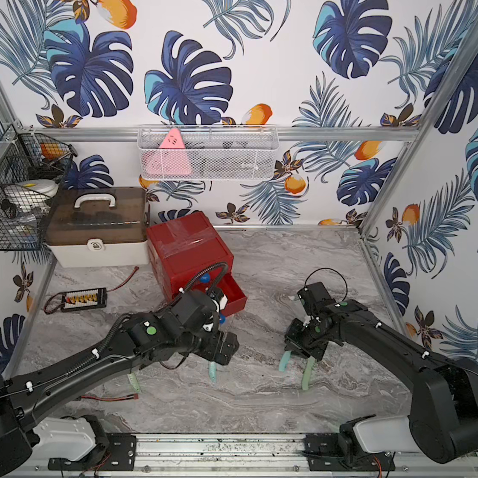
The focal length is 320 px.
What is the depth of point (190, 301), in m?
0.559
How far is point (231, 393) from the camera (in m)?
0.856
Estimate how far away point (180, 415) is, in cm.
82.1
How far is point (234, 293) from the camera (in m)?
0.943
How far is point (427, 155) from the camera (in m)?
0.923
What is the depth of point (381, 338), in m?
0.544
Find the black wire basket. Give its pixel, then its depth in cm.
(10, 206), 84.5 cm
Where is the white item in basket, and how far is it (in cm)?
(34, 196), 81.7 cm
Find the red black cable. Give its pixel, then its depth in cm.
(134, 395), 84.7 cm
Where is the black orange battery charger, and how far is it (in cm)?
(83, 299), 101.3 cm
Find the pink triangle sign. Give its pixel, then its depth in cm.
(173, 141), 90.1 cm
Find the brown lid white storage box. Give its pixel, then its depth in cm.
(97, 227), 102.1 cm
